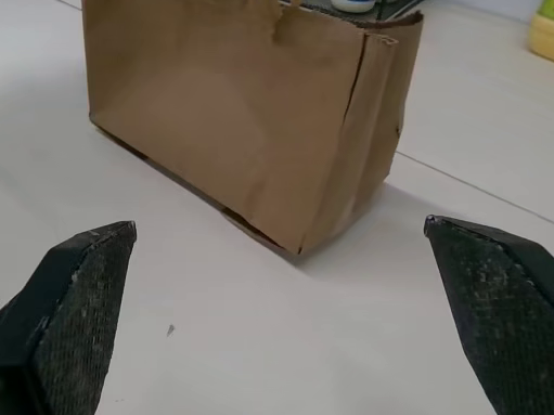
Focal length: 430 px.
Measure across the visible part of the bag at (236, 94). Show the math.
Actual size ≈ 22.6 cm
Opposite edges: (85, 46), (396, 146)
Apparent size = √((396 − 85)² + (146 − 46)²) = 327 px
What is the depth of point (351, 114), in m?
0.212
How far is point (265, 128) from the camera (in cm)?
24.2
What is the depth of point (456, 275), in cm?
8.9
